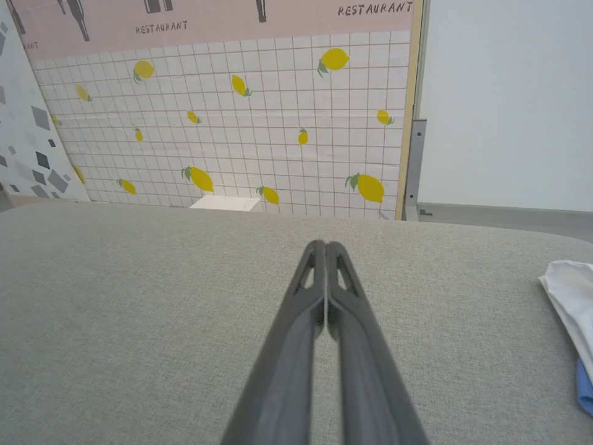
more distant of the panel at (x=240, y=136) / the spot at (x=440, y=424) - the panel at (x=240, y=136)
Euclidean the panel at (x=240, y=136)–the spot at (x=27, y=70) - 32.8 inches
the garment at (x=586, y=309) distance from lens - 9.0 inches
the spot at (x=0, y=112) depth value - 48.7 inches
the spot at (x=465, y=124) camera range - 35.3 inches
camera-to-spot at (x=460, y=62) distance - 32.3 inches
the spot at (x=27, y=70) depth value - 42.9 inches
